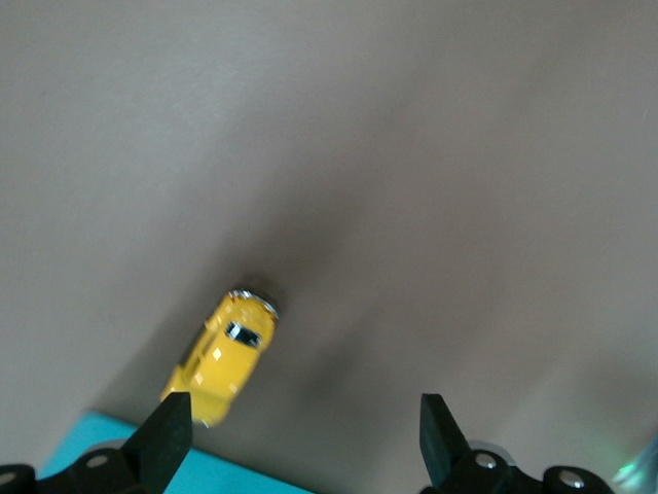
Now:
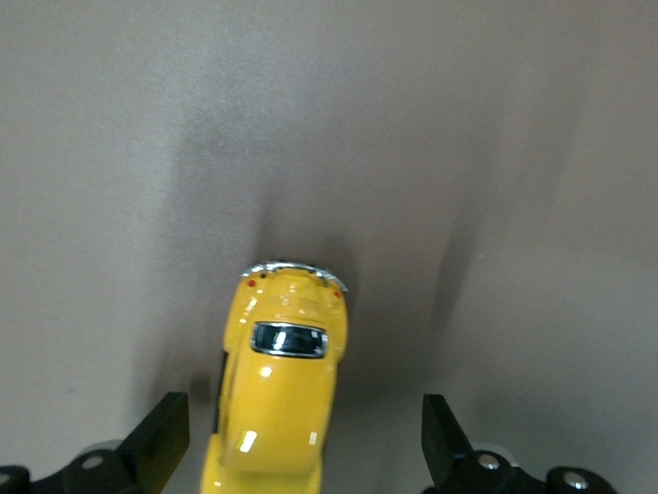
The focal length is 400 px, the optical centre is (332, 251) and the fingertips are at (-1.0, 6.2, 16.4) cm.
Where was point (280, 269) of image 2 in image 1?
[249, 297]
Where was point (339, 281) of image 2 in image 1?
[276, 313]
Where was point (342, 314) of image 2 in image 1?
[271, 330]
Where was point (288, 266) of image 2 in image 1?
[253, 296]
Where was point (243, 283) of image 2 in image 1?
[227, 298]
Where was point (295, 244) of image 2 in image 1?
[260, 285]
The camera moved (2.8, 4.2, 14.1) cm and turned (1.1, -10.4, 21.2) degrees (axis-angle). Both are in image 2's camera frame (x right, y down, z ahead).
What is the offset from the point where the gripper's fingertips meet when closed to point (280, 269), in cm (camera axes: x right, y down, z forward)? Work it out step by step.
Match in image 1: (249, 297)
Lens distortion: small
Without the rotation = (249, 297) rotated by (-1.1, 10.4, -21.2) degrees = (344, 317)
Disparity in x = 344 - 280 = 64 px
Pixels from centre = 344 - 332 = 12 px
Depth = (focal length * move right - pixels from centre * move ahead) / disparity = (400 * 2.8 - 12 * 14.1) / 64 = (1120 - 169.2) / 64 = 950.8 / 64 = 14.9 cm
Right of the camera = (x - centre x) * depth / focal length = (280 - 332) * 14.9 / 400 = -1.9 cm
Down from the camera = (y - centre y) * depth / focal length = (269 - 251) * 14.9 / 400 = 0.7 cm
From the fingertips = (right, down, depth) - fingertips = (-1.9, 0.7, 14.9) - (-1.0, 6.2, 16.4) = (-0.9, -5.5, -1.5) cm
If I closed now, would that point be between the fingertips? no
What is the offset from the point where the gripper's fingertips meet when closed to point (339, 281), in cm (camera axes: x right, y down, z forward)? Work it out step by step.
Match in image 1: (276, 313)
Lens distortion: small
Without the rotation = (276, 313) rotated by (-1.1, 10.4, -21.2) degrees = (375, 323)
Disparity in y = 323 - 281 = 42 px
Pixels from centre = 323 - 251 = 72 px
Depth = (focal length * move down - pixels from centre * move ahead) / disparity = (400 * 4.2 - 72 * 14.1) / 42 = (1680 - 1015.2) / 42 = 664.8 / 42 = 15.8 cm
Right of the camera = (x - centre x) * depth / focal length = (339 - 332) * 15.8 / 400 = 0.3 cm
Down from the camera = (y - centre y) * depth / focal length = (281 - 251) * 15.8 / 400 = 1.2 cm
From the fingertips = (right, down, depth) - fingertips = (0.3, 1.2, 15.8) - (-1.0, 6.2, 16.4) = (1.3, -5.0, -0.6) cm
If I closed now, would that point be between the fingertips? no
